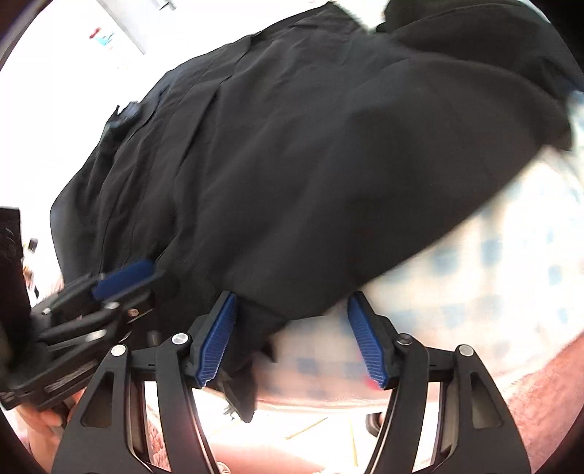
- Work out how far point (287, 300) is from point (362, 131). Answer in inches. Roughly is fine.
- I'd say 4 inches.
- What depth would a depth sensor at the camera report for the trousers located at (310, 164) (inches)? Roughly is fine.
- Somewhere near 5 inches.
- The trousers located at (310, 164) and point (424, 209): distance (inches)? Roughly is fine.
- Close to 3 inches.
